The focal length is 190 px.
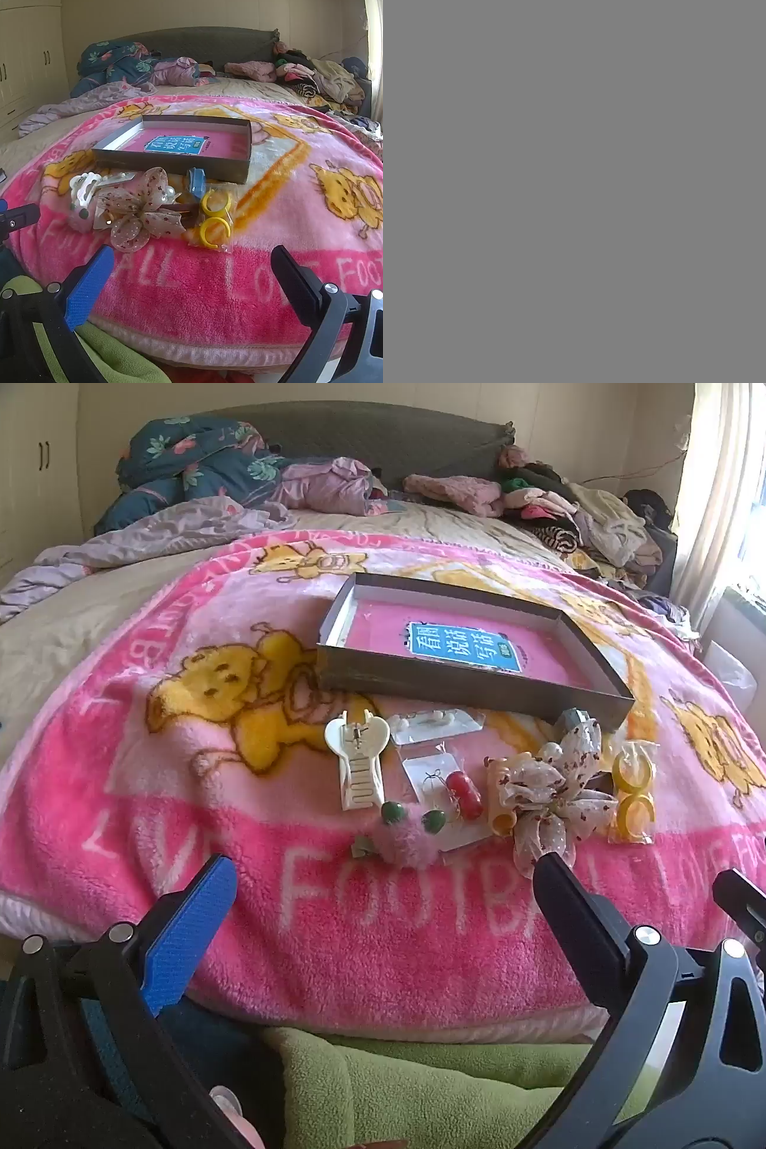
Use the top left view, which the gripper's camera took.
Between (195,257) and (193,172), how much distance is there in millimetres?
123

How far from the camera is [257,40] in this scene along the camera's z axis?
1.532 meters

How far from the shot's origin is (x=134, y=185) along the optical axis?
1.014 ft

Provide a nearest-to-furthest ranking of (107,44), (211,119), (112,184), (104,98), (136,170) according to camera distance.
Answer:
(112,184) → (136,170) → (211,119) → (104,98) → (107,44)

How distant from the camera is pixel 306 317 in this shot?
0.060 metres

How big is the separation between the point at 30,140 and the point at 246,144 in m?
0.977

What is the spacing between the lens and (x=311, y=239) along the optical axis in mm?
216

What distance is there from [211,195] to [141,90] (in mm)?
1109

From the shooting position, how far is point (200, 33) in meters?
1.617

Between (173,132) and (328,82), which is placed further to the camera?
(328,82)

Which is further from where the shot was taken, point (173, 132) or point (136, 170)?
point (173, 132)

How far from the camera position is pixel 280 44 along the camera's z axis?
1438 millimetres

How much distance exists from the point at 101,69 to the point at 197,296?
1605 mm

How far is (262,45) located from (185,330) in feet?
7.683

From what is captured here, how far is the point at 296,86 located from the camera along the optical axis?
1.315 metres

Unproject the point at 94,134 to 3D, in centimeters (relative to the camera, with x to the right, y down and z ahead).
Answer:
(-29.5, -17.5, 51.9)

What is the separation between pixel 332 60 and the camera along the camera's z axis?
136.3 cm

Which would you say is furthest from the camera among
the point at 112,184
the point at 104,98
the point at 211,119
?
the point at 104,98

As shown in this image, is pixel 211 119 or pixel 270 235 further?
pixel 211 119

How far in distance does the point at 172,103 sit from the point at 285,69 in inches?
50.46

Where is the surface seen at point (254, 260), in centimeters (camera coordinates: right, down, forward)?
(7.3, 8.0, 20.7)

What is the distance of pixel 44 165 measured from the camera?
374 millimetres

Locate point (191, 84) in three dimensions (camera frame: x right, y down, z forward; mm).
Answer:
(0, -749, 1216)
